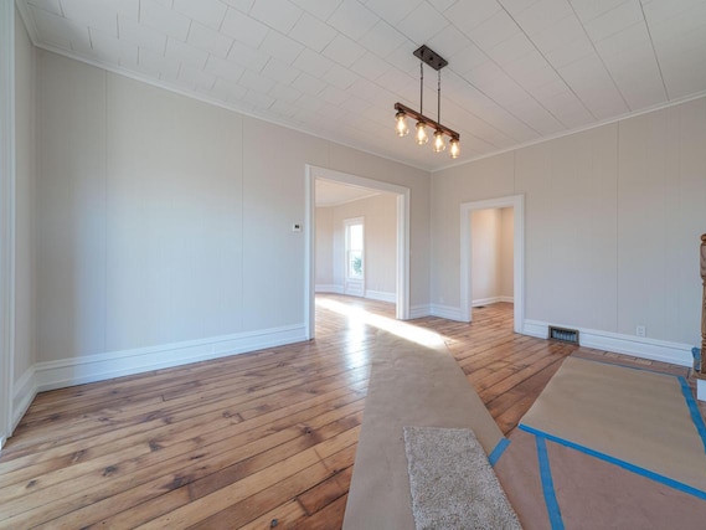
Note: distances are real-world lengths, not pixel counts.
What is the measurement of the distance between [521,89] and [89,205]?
4.32 m

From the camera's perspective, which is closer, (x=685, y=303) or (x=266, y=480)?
(x=266, y=480)

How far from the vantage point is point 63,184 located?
2623mm

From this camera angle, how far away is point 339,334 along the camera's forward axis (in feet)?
14.4

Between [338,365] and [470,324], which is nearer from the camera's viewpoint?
[338,365]

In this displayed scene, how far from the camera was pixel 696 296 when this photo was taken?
9.52 ft

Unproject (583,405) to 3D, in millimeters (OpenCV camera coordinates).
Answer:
(1779, 1078, 2140)

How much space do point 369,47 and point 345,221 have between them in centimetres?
643

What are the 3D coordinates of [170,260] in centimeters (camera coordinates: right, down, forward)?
(-189, -5, 310)

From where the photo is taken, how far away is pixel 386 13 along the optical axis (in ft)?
6.70

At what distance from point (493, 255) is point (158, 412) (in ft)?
24.5

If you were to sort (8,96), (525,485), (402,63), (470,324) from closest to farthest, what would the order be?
(525,485)
(8,96)
(402,63)
(470,324)

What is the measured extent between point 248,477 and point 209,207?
270cm

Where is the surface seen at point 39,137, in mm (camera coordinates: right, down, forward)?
(-2612, -1067, 2528)

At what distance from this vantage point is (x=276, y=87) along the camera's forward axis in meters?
3.03

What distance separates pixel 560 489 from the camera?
4.39ft

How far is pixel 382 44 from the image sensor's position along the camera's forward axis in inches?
92.0

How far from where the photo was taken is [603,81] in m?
2.72

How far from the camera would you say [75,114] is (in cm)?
267

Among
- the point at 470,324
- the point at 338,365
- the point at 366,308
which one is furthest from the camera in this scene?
the point at 366,308

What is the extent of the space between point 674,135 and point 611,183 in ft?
2.20

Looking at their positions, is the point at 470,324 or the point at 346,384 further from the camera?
the point at 470,324

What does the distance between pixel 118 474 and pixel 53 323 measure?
1.79 metres
